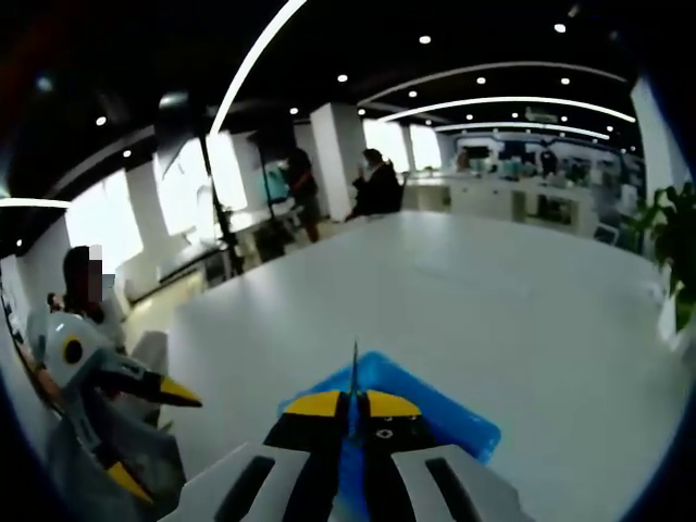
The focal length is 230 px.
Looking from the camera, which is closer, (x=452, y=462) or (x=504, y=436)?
(x=452, y=462)

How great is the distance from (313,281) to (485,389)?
0.451 metres

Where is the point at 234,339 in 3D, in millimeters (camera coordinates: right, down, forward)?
(-223, 119, 392)

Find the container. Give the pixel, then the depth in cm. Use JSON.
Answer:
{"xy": [462, 422], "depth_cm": 15.7}

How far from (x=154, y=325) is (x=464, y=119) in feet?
23.955

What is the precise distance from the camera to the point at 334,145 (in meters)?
3.469

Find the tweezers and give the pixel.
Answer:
(353, 375)

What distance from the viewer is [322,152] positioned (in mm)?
3746

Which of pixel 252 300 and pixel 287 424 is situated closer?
pixel 287 424

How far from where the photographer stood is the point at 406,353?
302 mm

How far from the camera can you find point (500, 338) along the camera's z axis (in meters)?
0.280

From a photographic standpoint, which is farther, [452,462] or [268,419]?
[268,419]

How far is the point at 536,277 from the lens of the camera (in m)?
0.391

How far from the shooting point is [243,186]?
3.554m

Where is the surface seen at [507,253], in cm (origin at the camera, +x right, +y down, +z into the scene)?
(42.5, -6.5, 51.9)

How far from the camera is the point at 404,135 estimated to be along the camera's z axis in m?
4.732

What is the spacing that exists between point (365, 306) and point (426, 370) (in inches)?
7.44

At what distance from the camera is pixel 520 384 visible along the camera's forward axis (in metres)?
0.203

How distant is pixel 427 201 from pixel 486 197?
1.110m
